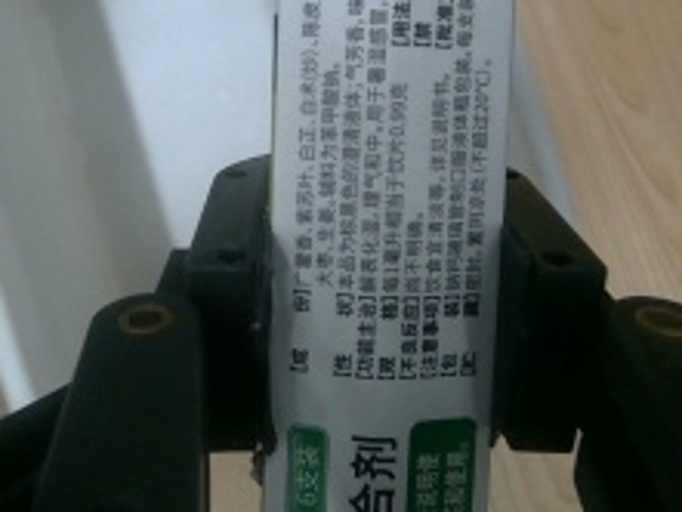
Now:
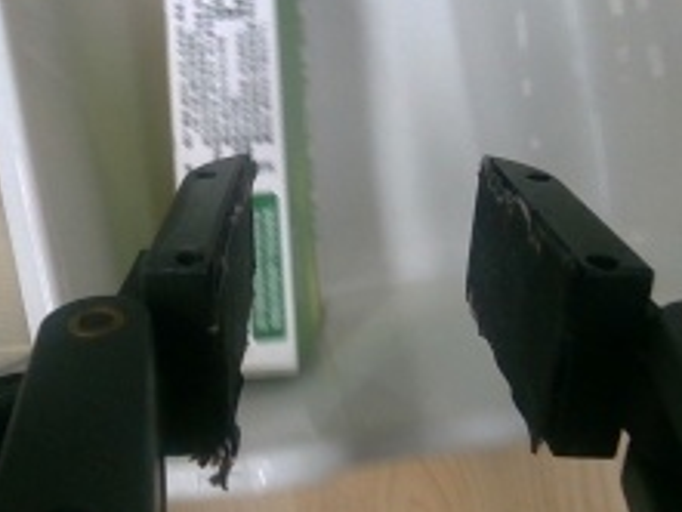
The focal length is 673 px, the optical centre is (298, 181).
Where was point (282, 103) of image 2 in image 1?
moved
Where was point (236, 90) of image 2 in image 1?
moved
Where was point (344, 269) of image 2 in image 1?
hidden
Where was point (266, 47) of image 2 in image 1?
moved
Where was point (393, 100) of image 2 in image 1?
hidden
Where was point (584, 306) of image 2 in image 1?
on the gripper
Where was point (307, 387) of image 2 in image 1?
hidden
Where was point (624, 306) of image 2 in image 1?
on the gripper
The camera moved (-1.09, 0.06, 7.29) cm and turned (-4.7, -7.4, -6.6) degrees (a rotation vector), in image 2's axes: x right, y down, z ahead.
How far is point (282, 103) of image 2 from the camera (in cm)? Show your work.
In image 1: it moved, so can't triangulate
Estimated depth ~ 16.4 cm
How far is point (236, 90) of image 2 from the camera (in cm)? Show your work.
In image 1: it moved, so can't triangulate
Estimated depth ~ 16.2 cm
